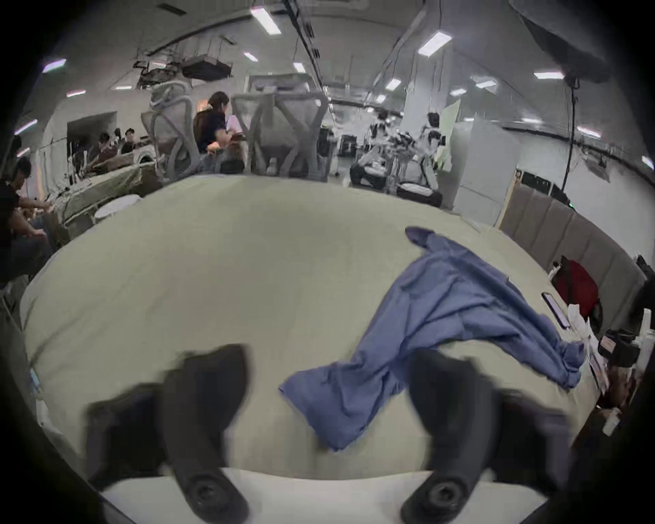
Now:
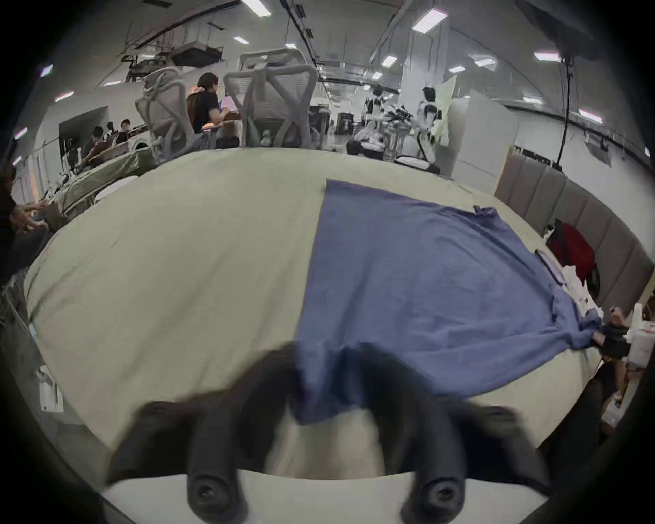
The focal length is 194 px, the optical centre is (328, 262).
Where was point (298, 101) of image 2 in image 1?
[306, 130]
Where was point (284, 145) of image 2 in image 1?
[290, 175]
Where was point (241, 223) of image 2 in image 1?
[253, 297]
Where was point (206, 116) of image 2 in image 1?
[212, 136]
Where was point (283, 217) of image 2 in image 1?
[299, 290]
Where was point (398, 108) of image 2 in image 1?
[402, 134]
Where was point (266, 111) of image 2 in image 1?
[274, 138]
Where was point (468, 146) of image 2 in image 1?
[470, 172]
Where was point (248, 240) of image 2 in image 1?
[264, 325]
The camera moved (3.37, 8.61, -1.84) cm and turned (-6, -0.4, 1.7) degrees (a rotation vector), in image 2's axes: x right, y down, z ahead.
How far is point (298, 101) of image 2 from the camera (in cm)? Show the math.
Match in image 1: (306, 130)
Lens distortion: too large to triangulate
Depth by eye ≈ 77.0 cm
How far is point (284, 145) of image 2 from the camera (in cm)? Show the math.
Match in image 1: (290, 175)
Lens distortion: too large to triangulate
Depth by eye ≈ 99.0 cm
